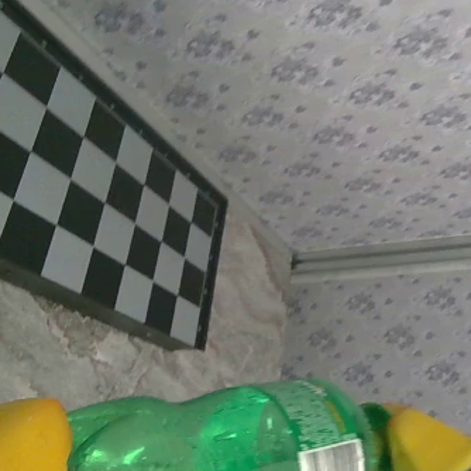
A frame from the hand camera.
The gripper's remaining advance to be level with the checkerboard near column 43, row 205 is 29.5 cm.
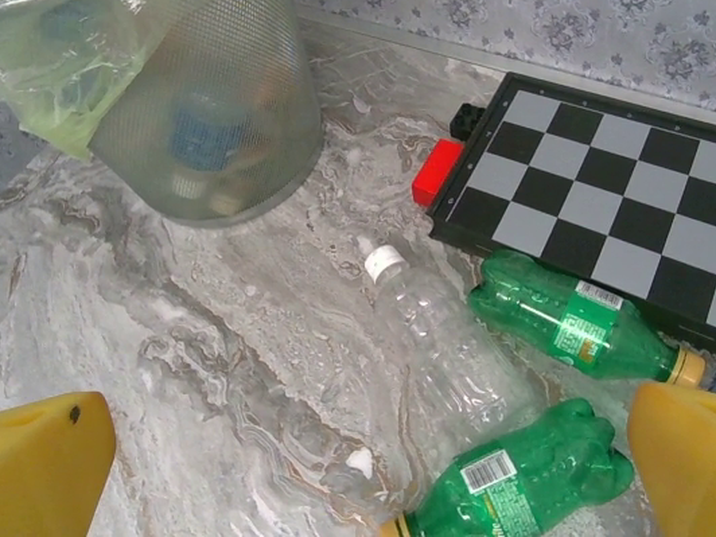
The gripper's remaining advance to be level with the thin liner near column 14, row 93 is 26.0 cm.
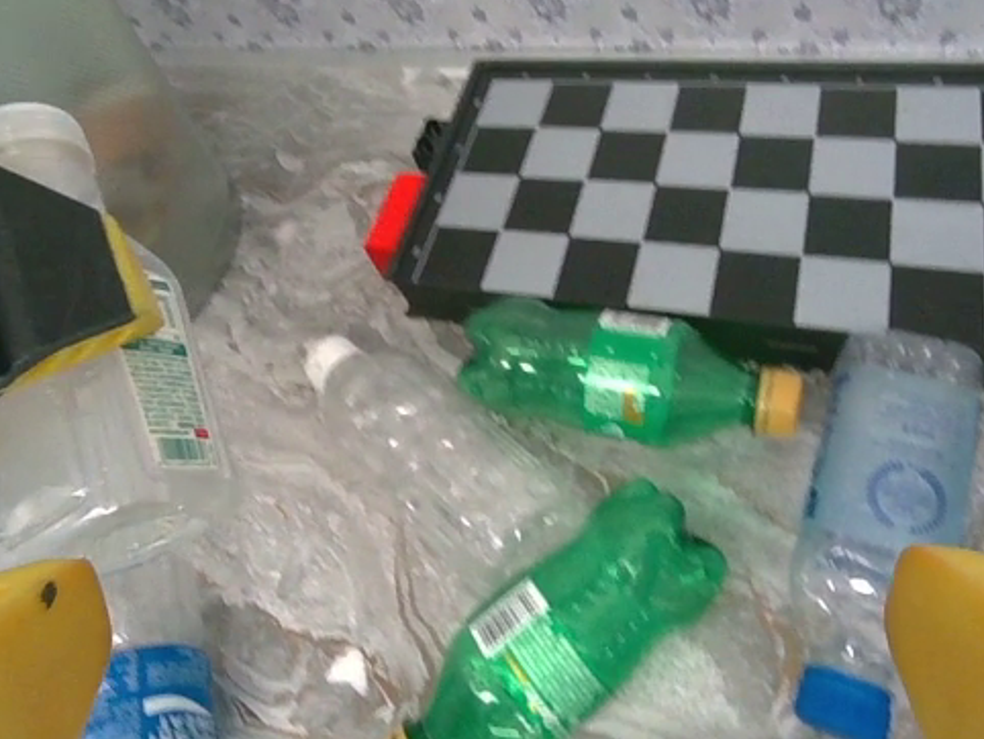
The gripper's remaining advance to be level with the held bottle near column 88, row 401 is 12.3 cm.
